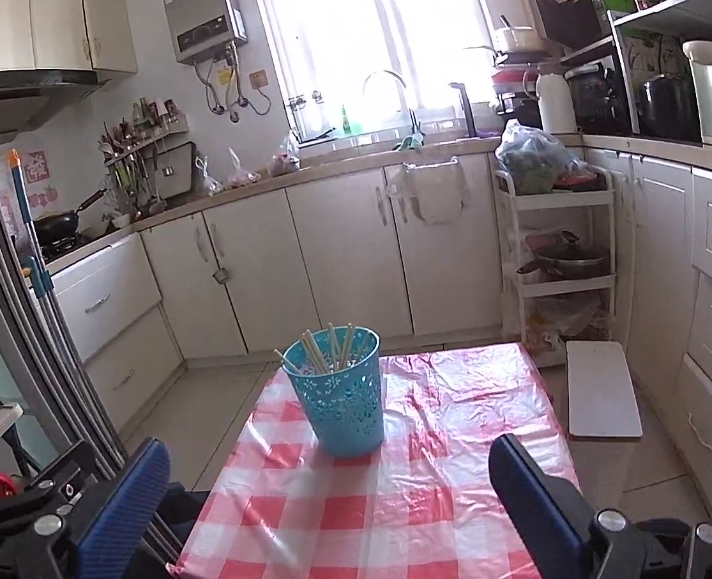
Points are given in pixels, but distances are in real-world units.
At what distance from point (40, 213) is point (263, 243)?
4.089ft

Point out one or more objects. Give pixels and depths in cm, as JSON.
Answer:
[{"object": "chopsticks", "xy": [336, 347], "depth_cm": 57.1}]

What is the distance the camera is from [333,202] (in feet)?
4.614

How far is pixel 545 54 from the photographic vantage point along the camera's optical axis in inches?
50.60

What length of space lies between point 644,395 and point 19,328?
1.546 m

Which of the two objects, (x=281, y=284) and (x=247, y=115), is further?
(x=247, y=115)

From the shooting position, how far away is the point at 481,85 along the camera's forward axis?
1.687 meters

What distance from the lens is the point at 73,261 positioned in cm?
114.9

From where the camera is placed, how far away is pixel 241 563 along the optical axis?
369 mm

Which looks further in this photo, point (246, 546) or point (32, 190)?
point (32, 190)

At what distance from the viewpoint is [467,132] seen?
66.46 inches

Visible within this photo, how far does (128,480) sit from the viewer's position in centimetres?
8.0

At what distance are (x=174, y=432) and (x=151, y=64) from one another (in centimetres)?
192.4

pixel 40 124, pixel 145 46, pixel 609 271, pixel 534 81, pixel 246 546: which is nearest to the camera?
pixel 246 546

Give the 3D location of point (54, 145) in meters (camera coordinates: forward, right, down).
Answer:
(1.569, -1.604, -0.845)

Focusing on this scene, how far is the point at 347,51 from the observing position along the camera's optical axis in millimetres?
1708

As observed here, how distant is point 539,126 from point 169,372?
6.598 feet

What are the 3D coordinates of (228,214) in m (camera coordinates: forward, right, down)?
(1.469, -0.491, -0.301)
